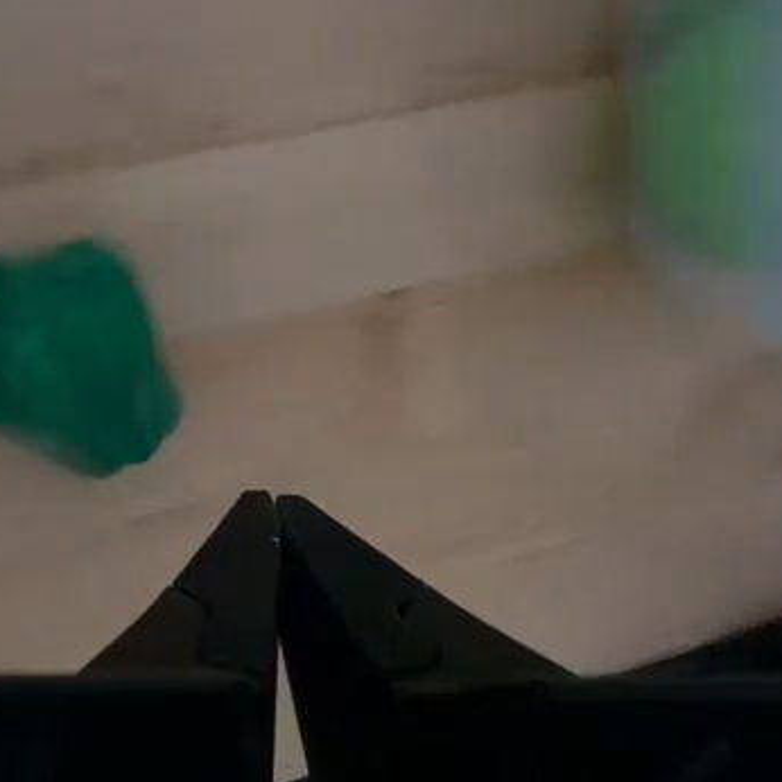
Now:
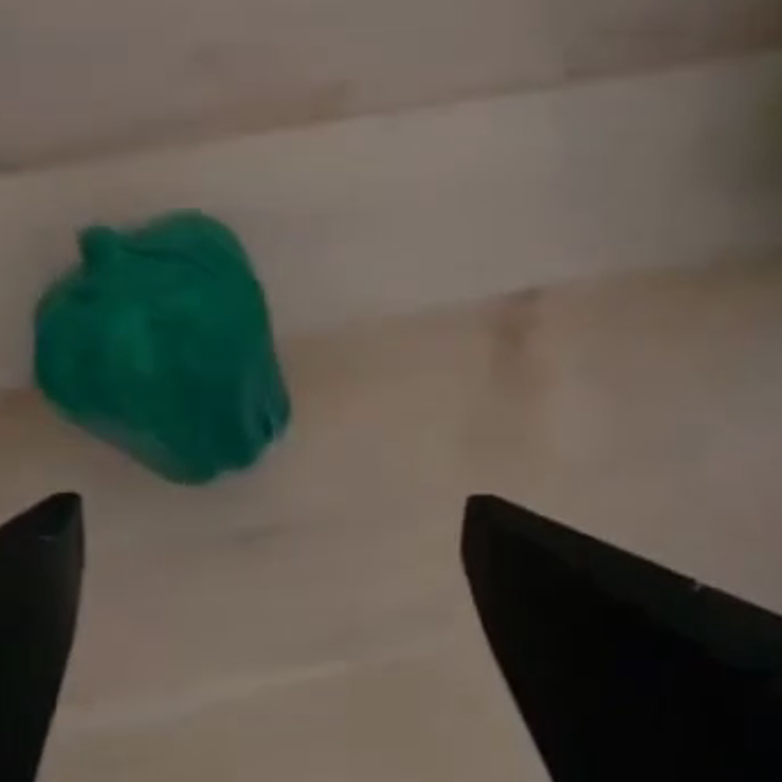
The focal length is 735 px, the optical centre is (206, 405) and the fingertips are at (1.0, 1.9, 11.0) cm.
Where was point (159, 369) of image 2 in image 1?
[59, 380]
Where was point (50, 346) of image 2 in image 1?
out of view
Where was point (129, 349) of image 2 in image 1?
[32, 364]
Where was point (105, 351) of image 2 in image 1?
[10, 368]
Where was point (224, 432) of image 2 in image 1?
[122, 432]
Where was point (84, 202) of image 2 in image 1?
out of view
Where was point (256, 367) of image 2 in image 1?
[146, 373]
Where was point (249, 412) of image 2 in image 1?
[143, 412]
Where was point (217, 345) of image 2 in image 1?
[109, 357]
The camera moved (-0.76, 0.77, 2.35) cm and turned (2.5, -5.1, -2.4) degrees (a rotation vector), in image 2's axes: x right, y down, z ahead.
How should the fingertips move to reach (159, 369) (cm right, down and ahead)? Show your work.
In image 1: (59, 380)
Lens distortion: small
Without the rotation = (59, 380) rotated by (-2.5, 5.1, 2.4) degrees = (127, 408)
Shift in y = 408 − 369 = 39 px
Pixels from centre = 408 − 405 = 3 px
Depth = (focal length × move down − pixels from centre × move ahead) ÷ shift = (735 × 0.77 − 3 × 2.35) ÷ 39 = (565.95 − 7.05) ÷ 39 = 558.9 ÷ 39 = 14.3 cm
Right of the camera = (x − centre x) × depth ÷ focal length = (159 − 206) × 14.3 ÷ 735 = -0.9 cm
Down from the camera = (y − centre y) × depth ÷ focal length = (369 − 405) × 14.3 ÷ 735 = -0.7 cm
Offset = (right, down, depth) − fingertips = (-0.9, -0.7, 14.3) − (1.0, 1.9, 11.0) = (-1.9, -2.6, 3.3) cm
Would closing now pinch that exact spot? no
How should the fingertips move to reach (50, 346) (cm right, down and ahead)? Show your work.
In image 1: out of view, so can't triangulate
Depth ≈ 14.5 cm
Right of the camera = (x − centre x) × depth ÷ focal length = (50 − 206) × 14.5 ÷ 735 = -3.1 cm
Down from the camera = (y − centre y) × depth ÷ focal length = (346 − 405) × 14.5 ÷ 735 = -1.2 cm
Offset = (right, down, depth) − fingertips = (-3.1, -1.2, 14.5) − (1.0, 1.9, 11.0) = (-4.1, -3.1, 3.5) cm
Would closing now pinch that exact spot? no
